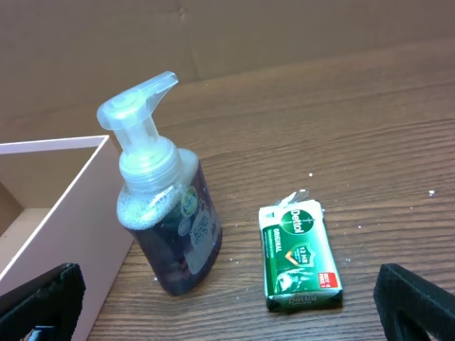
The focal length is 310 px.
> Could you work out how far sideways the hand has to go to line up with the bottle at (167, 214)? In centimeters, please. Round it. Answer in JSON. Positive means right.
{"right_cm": -4}
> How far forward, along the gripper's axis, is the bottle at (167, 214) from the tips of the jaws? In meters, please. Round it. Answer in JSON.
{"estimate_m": 0.11}
